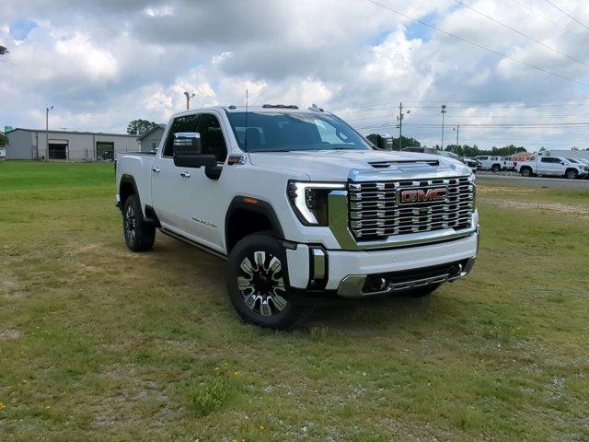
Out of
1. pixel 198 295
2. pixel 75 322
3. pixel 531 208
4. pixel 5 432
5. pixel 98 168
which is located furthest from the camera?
pixel 98 168

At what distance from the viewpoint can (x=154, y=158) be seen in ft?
22.8

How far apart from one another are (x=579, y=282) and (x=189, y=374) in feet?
16.4

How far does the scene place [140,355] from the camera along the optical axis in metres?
4.05

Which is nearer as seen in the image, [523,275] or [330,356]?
[330,356]

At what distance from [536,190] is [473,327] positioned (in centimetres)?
2186

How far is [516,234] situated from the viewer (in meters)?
10.2

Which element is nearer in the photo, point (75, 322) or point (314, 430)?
point (314, 430)

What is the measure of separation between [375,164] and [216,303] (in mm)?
2236

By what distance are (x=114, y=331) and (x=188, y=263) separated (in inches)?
108

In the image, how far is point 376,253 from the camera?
4148 mm

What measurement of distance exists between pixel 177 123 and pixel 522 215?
963cm

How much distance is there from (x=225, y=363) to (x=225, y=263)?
11.2 ft

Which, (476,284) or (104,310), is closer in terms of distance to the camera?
(104,310)

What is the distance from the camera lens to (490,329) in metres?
4.76

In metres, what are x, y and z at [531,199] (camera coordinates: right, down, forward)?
(8.48, -0.77, 19.25)

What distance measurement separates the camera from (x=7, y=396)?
3361 mm

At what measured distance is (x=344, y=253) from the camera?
407cm

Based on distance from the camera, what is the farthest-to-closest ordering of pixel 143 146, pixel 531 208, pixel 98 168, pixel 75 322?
pixel 143 146
pixel 98 168
pixel 531 208
pixel 75 322

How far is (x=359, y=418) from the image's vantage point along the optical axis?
10.4ft

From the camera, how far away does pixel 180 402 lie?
3.34 m

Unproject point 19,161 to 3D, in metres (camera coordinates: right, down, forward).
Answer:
(-37.20, -8.04, 72.88)

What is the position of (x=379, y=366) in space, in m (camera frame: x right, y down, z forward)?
(0.62, 1.05, 3.90)
